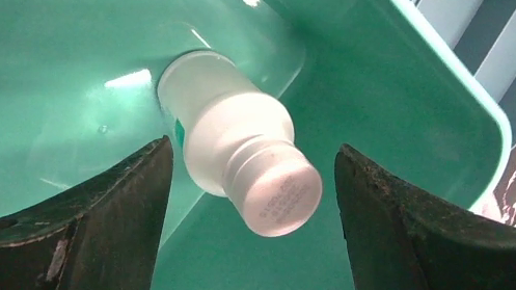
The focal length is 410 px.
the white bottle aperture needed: 4.2 cm
